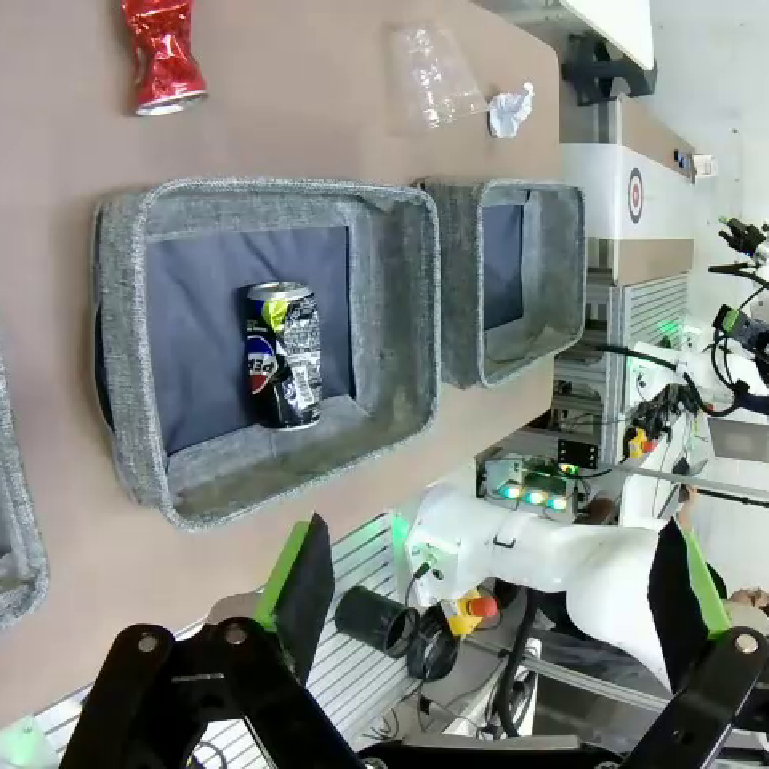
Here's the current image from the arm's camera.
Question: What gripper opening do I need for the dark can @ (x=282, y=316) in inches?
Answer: The true width of the dark can @ (x=282, y=316) is 2.3 inches.

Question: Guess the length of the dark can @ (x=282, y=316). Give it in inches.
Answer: The longest visible dimension of the dark can @ (x=282, y=316) is 4.5 inches.

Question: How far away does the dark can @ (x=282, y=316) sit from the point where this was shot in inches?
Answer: Along the camera's viewing axis, the dark can @ (x=282, y=316) is 16.6 inches out.

